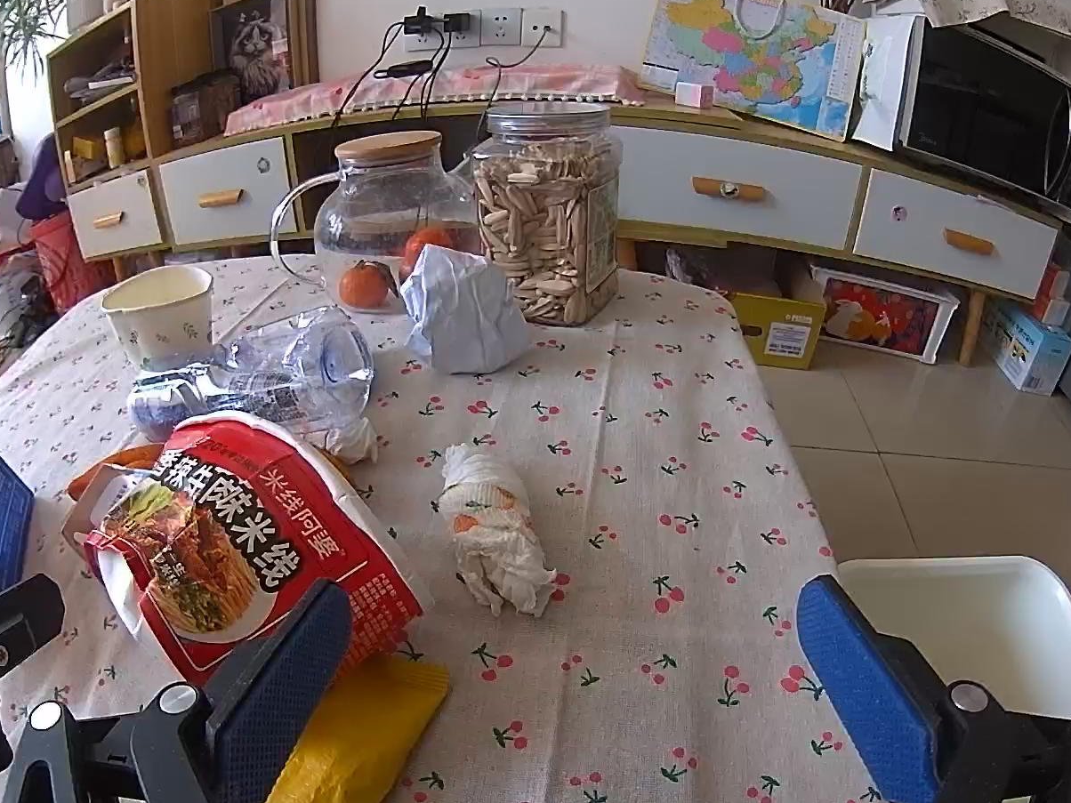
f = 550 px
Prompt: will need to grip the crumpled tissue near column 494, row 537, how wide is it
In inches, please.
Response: 1.3 in

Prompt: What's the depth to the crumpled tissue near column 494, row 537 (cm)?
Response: 20.4 cm

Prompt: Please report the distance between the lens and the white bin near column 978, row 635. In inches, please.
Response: 12.1 in

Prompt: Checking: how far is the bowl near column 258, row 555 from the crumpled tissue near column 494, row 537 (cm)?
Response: 8.8 cm

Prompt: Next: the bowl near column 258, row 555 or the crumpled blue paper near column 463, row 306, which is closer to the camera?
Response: the bowl

